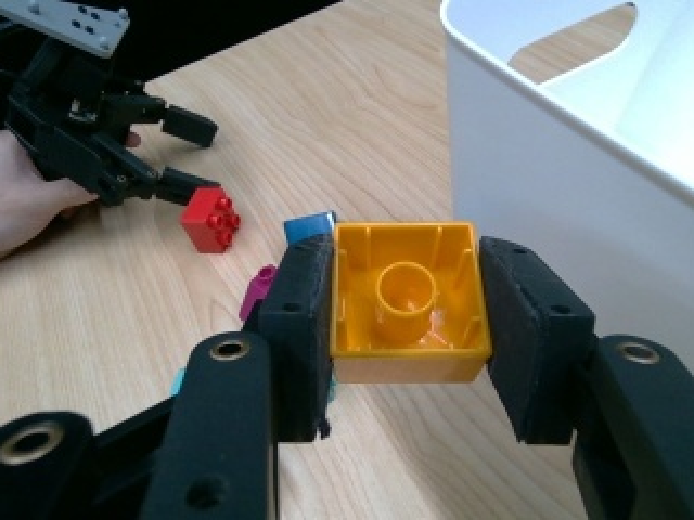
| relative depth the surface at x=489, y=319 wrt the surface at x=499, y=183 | -0.077 m |
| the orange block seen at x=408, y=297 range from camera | 0.115 m |
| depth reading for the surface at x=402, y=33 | 0.475 m |
